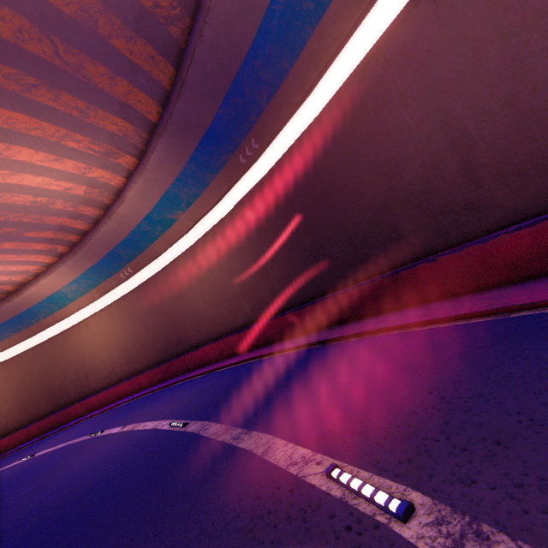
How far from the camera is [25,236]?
16.5 m

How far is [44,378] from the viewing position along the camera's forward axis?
24953 millimetres

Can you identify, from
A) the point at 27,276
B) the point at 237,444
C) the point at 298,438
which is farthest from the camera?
the point at 27,276

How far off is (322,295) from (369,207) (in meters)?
4.55

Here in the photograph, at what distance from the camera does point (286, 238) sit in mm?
13117

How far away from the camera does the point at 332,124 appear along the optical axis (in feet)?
32.2

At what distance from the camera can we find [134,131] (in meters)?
12.4

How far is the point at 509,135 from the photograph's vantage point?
21.0ft

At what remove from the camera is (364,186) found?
966 centimetres

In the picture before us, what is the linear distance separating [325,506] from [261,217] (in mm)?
12099

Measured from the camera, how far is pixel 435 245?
8.47 metres

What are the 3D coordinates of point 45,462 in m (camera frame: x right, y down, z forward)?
(-10.51, 8.69, 12.62)

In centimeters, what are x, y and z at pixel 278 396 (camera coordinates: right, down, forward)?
(12, 318, 714)

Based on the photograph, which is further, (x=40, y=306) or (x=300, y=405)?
(x=40, y=306)

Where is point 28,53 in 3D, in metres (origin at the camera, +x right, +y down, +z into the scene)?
(-7.35, -6.61, 8.21)

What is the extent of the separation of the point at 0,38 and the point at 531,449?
13901 millimetres

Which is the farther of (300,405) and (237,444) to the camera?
(300,405)

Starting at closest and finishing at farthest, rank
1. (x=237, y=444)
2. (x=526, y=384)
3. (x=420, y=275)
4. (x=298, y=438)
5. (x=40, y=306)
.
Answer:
1. (x=526, y=384)
2. (x=298, y=438)
3. (x=237, y=444)
4. (x=420, y=275)
5. (x=40, y=306)

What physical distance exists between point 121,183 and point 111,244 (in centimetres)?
576

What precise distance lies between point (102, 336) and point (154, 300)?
7075 millimetres

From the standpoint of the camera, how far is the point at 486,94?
6.48 m

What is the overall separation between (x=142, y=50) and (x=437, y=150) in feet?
33.2

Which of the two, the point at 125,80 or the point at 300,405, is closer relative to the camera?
the point at 300,405
